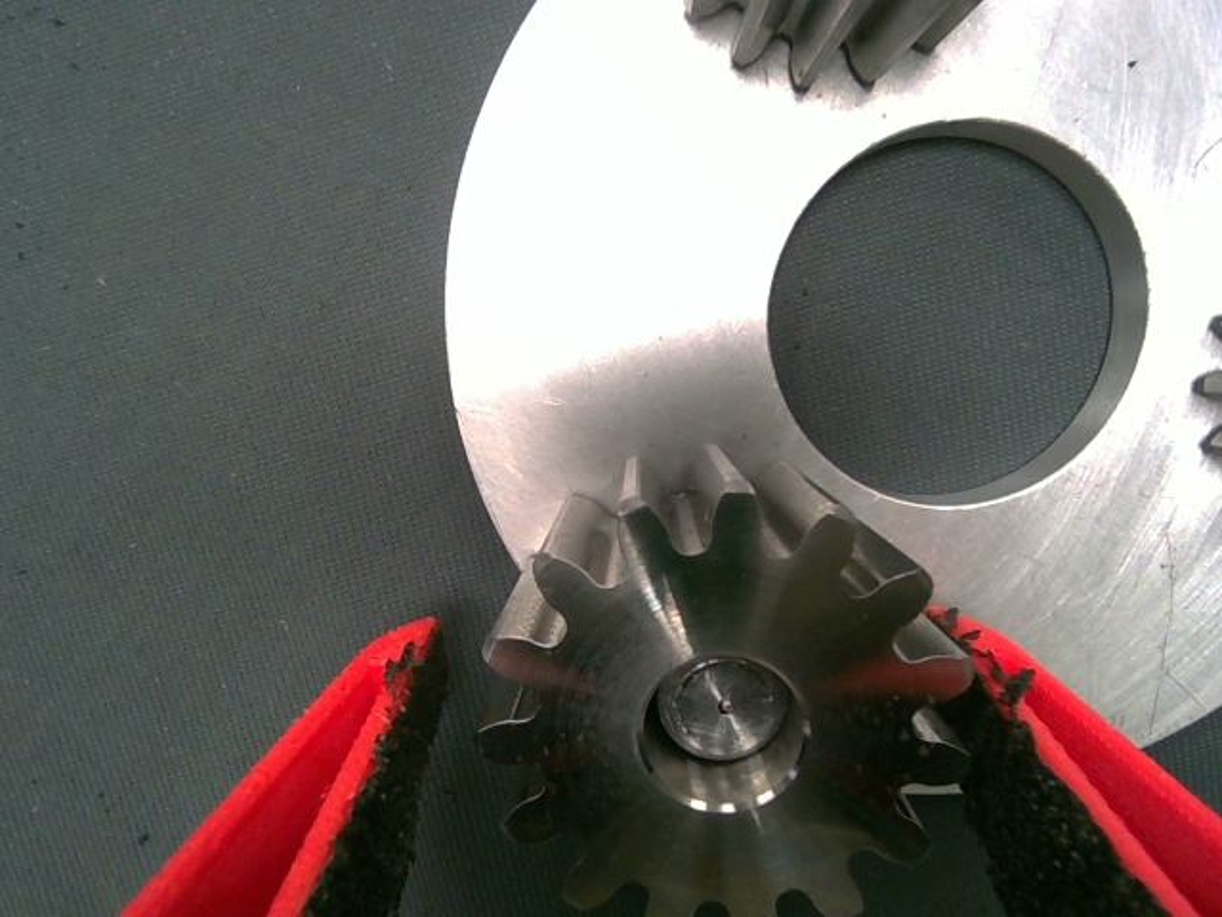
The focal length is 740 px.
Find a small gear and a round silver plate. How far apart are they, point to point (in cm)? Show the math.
Small gear: pixel (722, 658), depth ~ 7.3 cm
Round silver plate: pixel (642, 176), depth ~ 9.7 cm
Offset in the image plane ~ 5.7 cm
Depth offset = 9.7 - 7.3 = 2.4 cm
Straight-line distance = sqrt(offset in the image plane**2 + depth offset**2) = sqrt(5.7**2 + 2.4**2) = 6.2 cm
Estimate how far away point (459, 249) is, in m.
0.098
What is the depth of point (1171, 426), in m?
0.101
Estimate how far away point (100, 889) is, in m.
0.116
